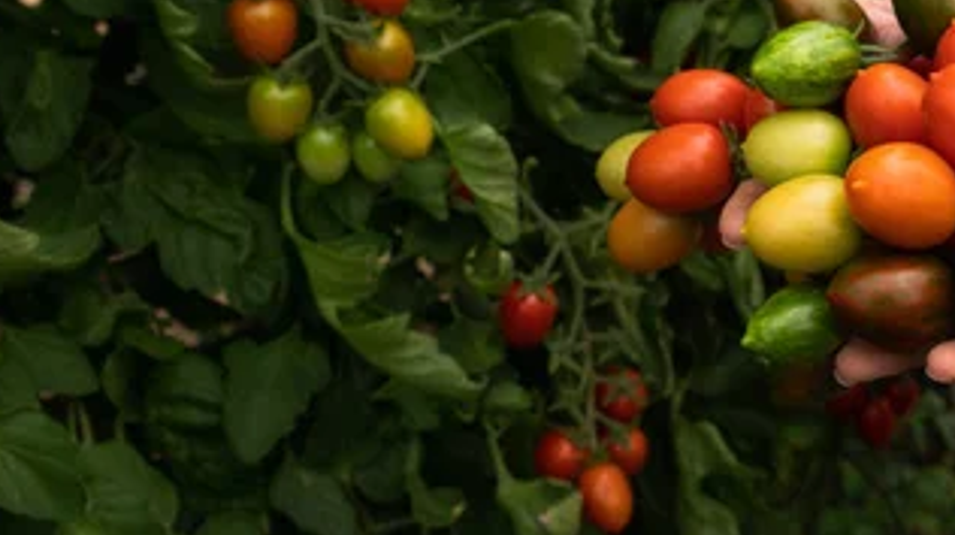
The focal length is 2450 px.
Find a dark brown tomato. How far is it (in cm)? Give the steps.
Pixel: (896, 300)
Edge pixels: (829, 291), (953, 309)
Size in pixels = sqrt((953 - 829)**2 + (309 - 291)**2) = 125 px
True size ~ 4.6 cm
Distance = focal length * true size / size in pixels = 2450 * 4.6 / 125 = 90.2 cm
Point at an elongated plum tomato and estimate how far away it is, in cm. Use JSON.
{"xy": [905, 194], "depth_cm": 87.2}
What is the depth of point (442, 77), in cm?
117.5
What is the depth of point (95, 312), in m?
1.104
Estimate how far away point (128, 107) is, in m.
1.141
